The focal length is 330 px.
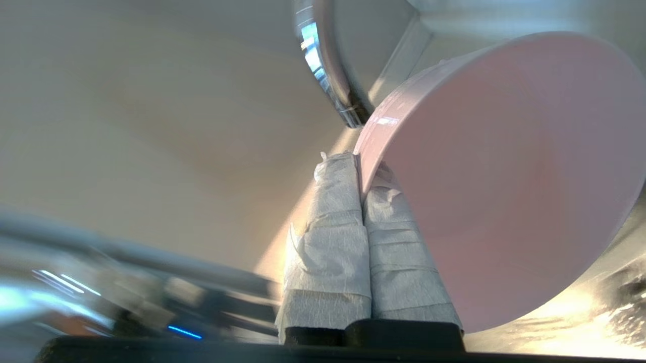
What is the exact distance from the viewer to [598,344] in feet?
1.372

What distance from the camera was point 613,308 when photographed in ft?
1.374

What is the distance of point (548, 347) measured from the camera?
456 millimetres

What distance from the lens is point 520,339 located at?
489 millimetres

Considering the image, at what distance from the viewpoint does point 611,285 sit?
0.426 m
